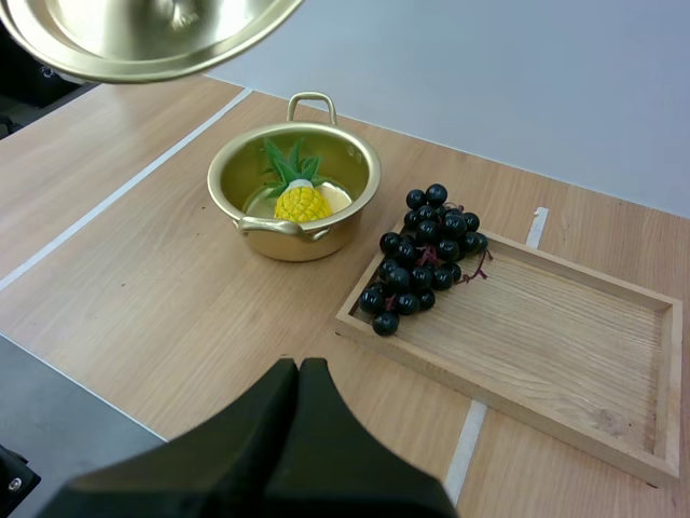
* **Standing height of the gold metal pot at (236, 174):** 9.0 cm
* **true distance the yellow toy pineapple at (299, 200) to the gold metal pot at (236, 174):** 9.1 cm
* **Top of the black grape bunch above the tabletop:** 6.4 cm
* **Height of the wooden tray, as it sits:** 2.4 cm
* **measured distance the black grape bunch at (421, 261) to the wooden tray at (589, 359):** 16.0 cm
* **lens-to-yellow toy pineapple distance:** 39.2 cm
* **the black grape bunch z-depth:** 37.6 cm
